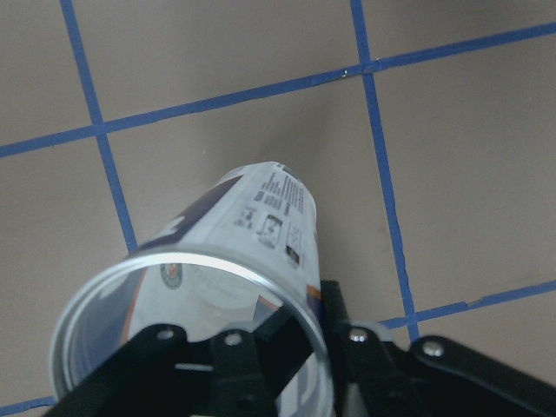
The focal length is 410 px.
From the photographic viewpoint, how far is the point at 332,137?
0.38m

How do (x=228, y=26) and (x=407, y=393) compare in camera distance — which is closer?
(x=407, y=393)

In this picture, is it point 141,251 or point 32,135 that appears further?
point 32,135

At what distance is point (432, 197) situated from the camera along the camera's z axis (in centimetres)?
38.7

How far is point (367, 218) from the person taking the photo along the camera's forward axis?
387 millimetres

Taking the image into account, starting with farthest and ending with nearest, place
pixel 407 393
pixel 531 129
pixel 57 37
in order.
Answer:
pixel 531 129
pixel 57 37
pixel 407 393

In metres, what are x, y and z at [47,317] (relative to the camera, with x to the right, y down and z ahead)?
(-0.229, 0.106, 0.389)

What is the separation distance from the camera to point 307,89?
0.37 m

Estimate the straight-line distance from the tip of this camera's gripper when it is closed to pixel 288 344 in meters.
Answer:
0.05

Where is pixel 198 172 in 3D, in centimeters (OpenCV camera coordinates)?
(-8.0, -3.2, 37.6)

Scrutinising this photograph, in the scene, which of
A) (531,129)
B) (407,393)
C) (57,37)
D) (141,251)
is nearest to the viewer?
(407,393)

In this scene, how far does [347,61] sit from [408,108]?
7.1 cm

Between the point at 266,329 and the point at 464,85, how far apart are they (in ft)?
1.12

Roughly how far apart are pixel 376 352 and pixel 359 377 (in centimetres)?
1.3

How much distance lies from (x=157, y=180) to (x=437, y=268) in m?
0.28

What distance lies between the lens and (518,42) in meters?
0.37

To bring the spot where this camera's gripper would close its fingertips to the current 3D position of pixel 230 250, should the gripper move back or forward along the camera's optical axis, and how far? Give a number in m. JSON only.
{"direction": "back", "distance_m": 0.033}

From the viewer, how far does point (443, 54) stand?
1.217ft

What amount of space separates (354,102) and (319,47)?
5.9 centimetres

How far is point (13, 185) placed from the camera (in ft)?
1.22

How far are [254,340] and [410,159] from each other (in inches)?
12.19

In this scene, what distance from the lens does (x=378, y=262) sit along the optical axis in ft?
1.29

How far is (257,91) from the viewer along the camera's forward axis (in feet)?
1.21

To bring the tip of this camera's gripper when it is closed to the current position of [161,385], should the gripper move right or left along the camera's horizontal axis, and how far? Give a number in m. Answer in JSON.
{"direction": "left", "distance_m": 0.041}

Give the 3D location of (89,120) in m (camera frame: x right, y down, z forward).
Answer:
(-0.177, -0.078, 0.367)

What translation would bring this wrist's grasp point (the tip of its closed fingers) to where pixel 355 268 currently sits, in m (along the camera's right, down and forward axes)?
(0.057, 0.021, 0.234)
